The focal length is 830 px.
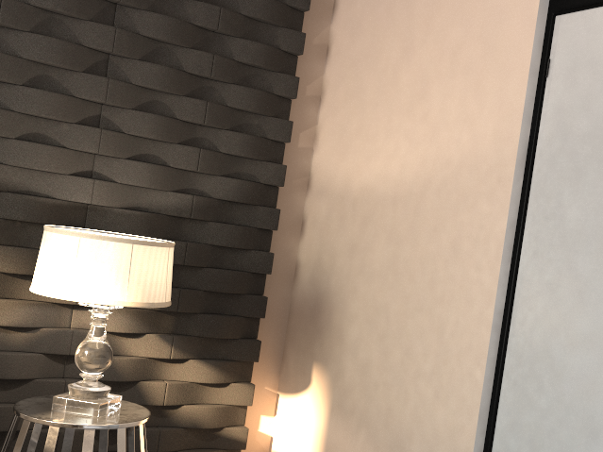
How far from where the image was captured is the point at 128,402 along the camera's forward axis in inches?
129

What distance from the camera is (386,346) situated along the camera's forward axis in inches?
125

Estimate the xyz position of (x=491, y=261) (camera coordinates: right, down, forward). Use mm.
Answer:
(622, 117, 2684)

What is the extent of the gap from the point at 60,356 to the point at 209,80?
1276mm

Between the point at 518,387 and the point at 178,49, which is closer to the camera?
the point at 518,387

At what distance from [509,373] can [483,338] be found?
14 cm

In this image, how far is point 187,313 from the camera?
3680mm

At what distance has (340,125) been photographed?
375 centimetres

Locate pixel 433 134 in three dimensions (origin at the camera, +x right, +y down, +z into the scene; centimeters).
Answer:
(49, -34, 309)

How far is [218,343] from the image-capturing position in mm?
3756

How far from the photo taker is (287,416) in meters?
3.84

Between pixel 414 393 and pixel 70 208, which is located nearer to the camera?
pixel 414 393

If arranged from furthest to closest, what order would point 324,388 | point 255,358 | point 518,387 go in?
point 255,358, point 324,388, point 518,387

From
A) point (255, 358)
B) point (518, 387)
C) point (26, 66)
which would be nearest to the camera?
point (518, 387)

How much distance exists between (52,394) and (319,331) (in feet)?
3.54

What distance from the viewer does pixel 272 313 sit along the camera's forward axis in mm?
3926

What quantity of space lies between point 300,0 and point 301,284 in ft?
4.19

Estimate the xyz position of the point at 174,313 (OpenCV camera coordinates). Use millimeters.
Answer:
(-530, 375, 3666)

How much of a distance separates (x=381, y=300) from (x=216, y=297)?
83 cm

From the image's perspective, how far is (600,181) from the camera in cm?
236

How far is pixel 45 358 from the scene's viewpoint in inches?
135

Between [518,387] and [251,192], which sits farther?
[251,192]

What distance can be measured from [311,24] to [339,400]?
5.66 feet
